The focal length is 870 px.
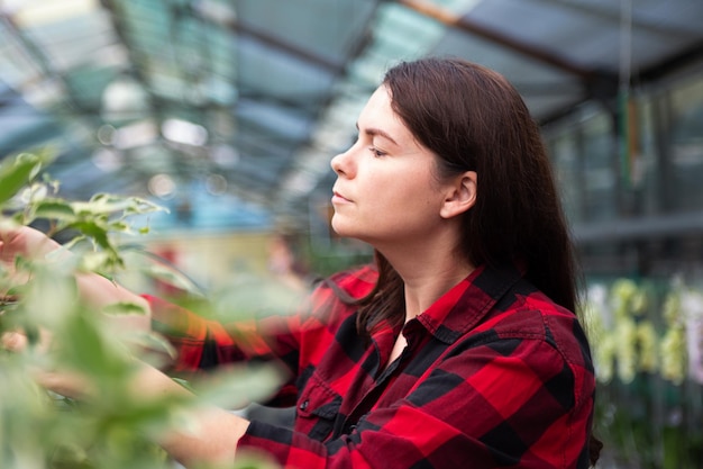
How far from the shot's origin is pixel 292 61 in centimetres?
744

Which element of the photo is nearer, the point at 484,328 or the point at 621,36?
the point at 484,328

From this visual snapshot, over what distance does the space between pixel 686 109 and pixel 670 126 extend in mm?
294

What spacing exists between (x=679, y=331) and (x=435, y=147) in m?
1.77

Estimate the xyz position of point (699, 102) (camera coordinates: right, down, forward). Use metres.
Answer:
(2.08, -0.79, 5.21)

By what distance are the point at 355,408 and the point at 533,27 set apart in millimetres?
4499

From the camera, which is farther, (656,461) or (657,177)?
(657,177)

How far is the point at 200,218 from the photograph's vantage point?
1736cm

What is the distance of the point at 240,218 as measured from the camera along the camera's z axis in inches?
710

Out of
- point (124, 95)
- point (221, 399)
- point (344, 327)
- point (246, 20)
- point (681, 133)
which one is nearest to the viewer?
point (221, 399)

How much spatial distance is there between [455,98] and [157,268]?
0.39 metres

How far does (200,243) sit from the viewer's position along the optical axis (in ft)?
32.9

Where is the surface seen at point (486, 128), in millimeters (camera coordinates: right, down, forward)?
(153, -119, 984)

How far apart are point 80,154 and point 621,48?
1095cm

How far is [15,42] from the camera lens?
8.16 m

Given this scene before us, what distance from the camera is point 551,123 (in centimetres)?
807

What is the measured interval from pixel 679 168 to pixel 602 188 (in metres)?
1.43

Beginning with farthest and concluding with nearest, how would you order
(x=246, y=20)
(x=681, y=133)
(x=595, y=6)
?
(x=246, y=20) → (x=681, y=133) → (x=595, y=6)

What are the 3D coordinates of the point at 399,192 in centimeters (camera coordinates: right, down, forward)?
(5, -5, 99)

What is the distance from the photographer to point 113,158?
16.8 meters

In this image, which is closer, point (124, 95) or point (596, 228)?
point (596, 228)

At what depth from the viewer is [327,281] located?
126cm

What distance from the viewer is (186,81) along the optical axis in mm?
10891
